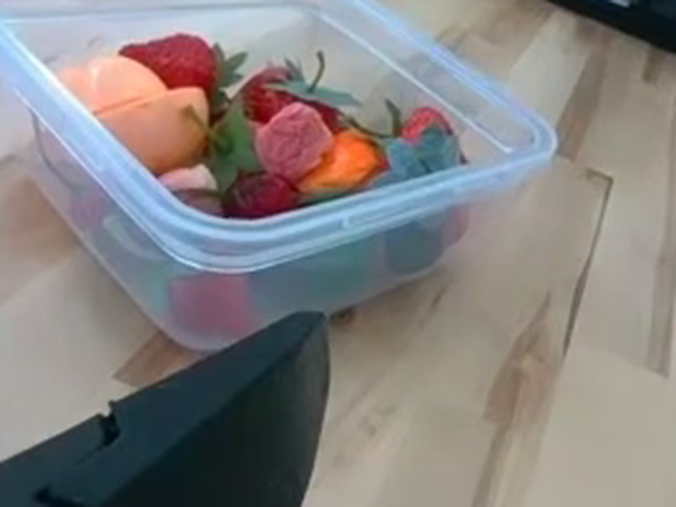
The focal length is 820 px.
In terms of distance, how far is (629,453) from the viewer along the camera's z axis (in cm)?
28.9

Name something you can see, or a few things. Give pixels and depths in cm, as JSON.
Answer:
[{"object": "produce", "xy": [265, 144], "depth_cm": 32.3}]

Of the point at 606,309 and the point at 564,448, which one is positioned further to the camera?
the point at 606,309

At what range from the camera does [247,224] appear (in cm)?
23.7

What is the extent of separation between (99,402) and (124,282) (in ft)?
0.158

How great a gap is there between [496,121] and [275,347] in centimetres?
25.8

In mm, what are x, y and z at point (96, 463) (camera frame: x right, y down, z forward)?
(-19, 17, 72)

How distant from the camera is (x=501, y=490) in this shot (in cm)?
26.7

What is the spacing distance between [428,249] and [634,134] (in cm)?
25.3

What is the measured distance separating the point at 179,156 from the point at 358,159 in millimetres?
66

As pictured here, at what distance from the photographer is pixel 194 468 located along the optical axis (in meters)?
0.076

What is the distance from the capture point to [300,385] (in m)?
0.098

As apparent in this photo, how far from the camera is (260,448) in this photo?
0.289ft

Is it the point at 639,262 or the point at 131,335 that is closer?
the point at 131,335

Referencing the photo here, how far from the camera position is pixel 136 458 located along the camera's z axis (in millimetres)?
71

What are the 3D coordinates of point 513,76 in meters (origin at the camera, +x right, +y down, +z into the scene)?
(0.118, -0.119, 0.530)

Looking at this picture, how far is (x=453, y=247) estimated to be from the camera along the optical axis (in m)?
0.332
